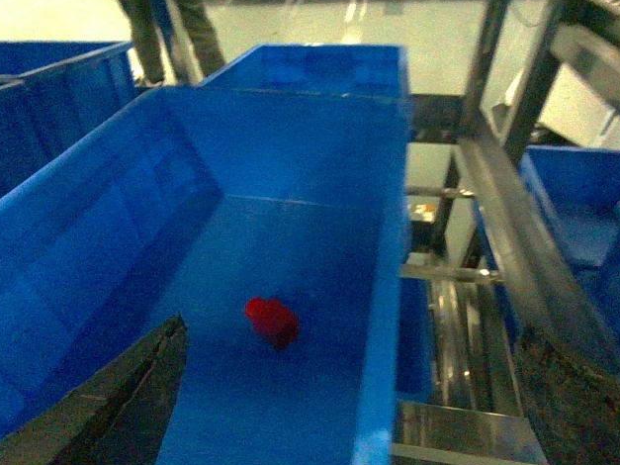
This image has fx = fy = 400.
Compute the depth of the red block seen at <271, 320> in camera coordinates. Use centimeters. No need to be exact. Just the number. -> 39
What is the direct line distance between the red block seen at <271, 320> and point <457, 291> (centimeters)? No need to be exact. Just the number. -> 85
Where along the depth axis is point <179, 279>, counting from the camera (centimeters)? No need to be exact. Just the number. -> 48
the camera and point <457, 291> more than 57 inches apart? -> no
